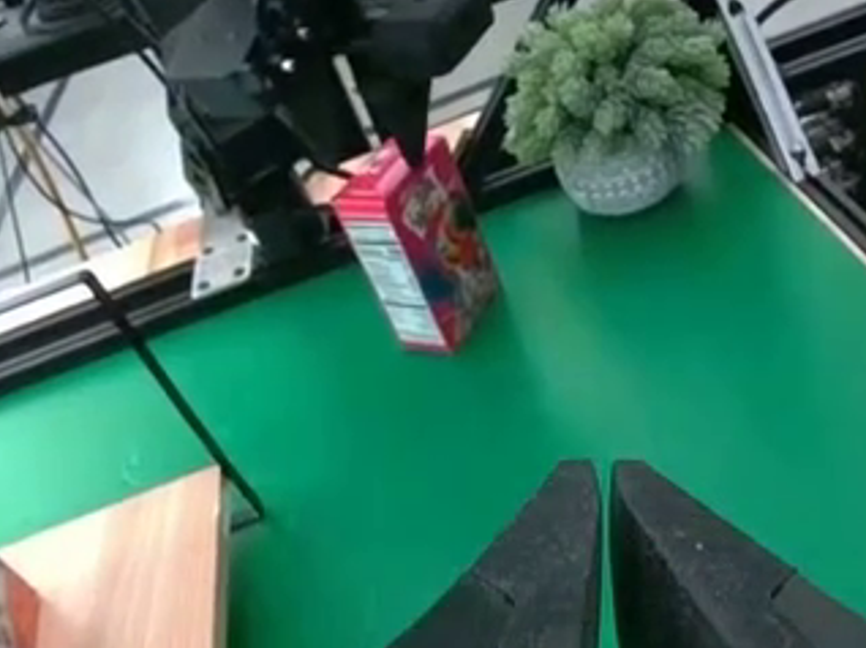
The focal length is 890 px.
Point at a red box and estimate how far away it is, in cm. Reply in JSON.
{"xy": [401, 208], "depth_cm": 51.6}
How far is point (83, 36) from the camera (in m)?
0.98
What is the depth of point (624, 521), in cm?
8.9
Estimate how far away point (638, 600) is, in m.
0.09
